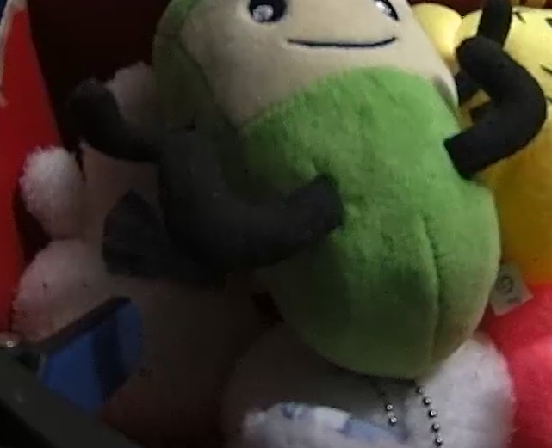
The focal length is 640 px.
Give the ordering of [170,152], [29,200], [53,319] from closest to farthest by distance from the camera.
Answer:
1. [170,152]
2. [53,319]
3. [29,200]

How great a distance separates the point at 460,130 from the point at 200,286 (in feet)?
0.291

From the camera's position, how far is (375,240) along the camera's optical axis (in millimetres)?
129

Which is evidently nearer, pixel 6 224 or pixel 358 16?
pixel 358 16

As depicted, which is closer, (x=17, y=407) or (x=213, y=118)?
(x=17, y=407)

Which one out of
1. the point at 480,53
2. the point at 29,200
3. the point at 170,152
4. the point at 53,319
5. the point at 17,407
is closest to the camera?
the point at 17,407

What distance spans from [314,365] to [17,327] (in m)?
0.095

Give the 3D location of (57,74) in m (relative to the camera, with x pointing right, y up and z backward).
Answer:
(-0.085, 0.055, -0.233)

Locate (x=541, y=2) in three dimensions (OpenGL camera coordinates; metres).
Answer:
(0.098, 0.082, -0.213)

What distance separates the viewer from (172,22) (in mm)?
166

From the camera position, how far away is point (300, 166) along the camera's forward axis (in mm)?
133

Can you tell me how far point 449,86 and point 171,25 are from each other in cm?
7.6

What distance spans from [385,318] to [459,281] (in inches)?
0.69

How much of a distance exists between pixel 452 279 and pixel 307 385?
0.046 metres

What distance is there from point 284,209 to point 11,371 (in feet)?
0.196

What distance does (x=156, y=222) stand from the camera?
18.8cm

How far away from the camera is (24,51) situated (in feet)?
0.680

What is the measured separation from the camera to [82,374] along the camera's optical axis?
113mm

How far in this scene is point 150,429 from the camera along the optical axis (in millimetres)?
185

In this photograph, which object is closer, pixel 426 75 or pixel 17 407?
pixel 17 407

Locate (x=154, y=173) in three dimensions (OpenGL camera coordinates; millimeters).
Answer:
(-36, 14, -186)

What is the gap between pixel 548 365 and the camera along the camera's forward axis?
6.12 inches

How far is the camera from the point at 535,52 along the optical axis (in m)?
0.174
